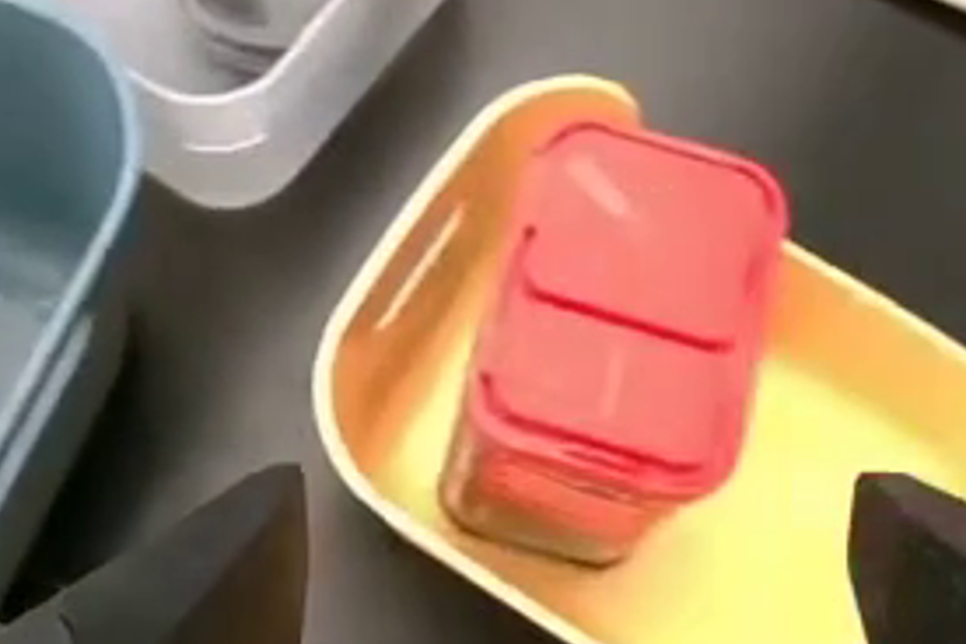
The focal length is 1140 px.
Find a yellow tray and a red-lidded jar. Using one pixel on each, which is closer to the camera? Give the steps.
Yellow tray: at (810, 498), depth ~ 27.0 cm
Red-lidded jar: at (617, 337), depth ~ 19.3 cm
Depths: 19.3 < 27.0
Closer: red-lidded jar
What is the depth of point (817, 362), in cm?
27.8
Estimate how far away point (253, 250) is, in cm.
28.4
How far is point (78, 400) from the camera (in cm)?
22.9
